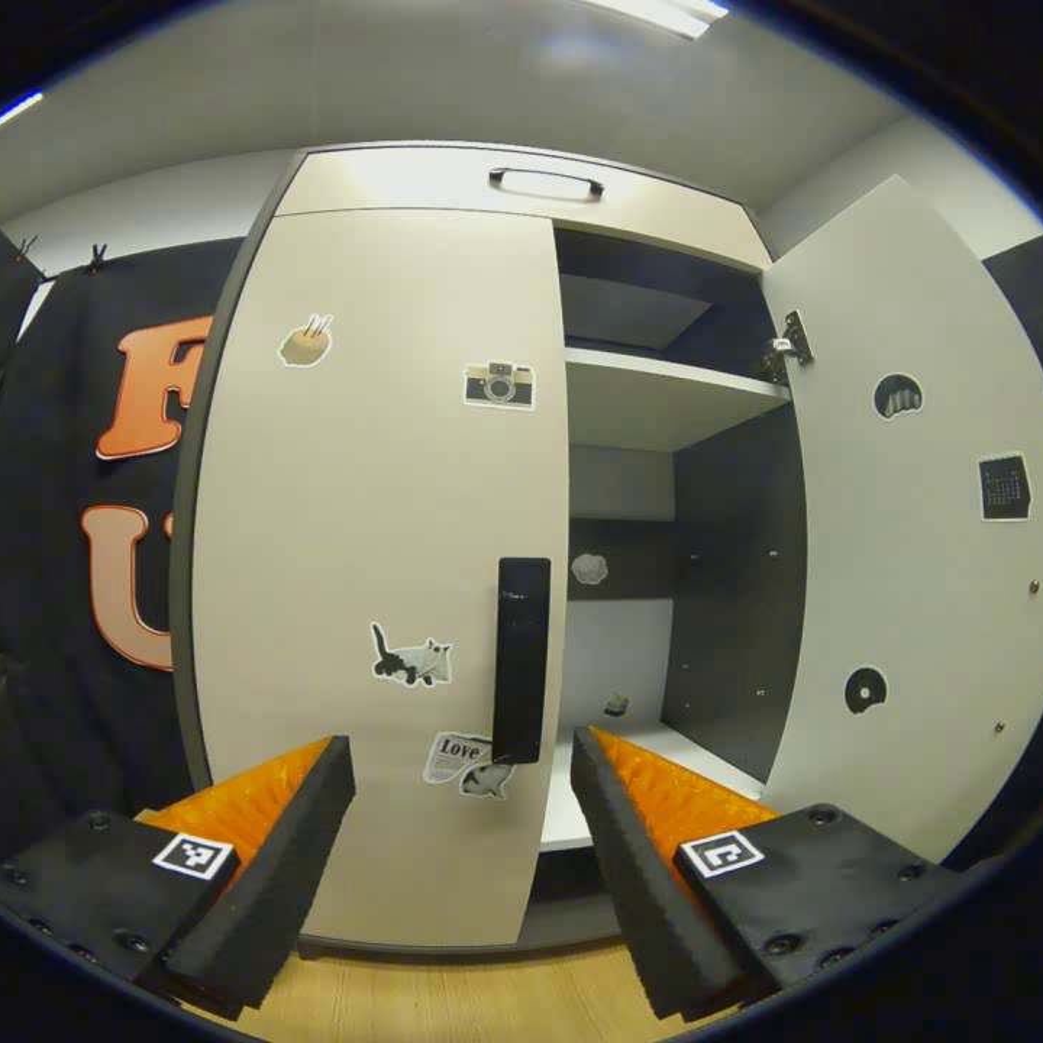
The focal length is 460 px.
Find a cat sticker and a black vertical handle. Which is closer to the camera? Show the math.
Cat sticker: at (417, 664), depth ≈ 27.6 cm
Black vertical handle: at (520, 570), depth ≈ 24.8 cm
Comparison: 24.8 < 27.6
Closer: black vertical handle
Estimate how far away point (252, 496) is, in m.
0.279
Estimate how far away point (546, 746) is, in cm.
27.3
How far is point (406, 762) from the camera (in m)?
0.270
